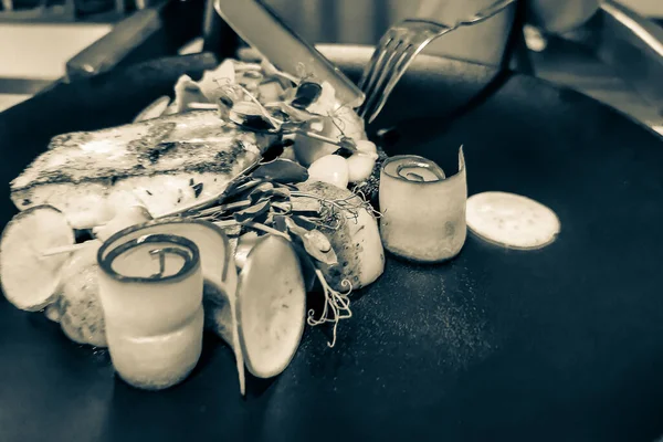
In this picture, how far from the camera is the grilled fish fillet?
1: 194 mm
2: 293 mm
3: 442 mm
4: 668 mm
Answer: 2
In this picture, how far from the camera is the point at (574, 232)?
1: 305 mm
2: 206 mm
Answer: 1
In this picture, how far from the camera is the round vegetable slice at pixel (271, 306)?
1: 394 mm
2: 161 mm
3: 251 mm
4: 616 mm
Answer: 3
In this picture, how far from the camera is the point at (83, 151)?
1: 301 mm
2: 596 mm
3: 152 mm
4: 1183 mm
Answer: 1
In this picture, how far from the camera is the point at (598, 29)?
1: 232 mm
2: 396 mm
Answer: 2
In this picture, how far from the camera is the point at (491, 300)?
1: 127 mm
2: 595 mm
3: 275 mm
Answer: 3
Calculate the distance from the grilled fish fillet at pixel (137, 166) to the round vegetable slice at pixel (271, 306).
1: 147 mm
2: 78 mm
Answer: 2
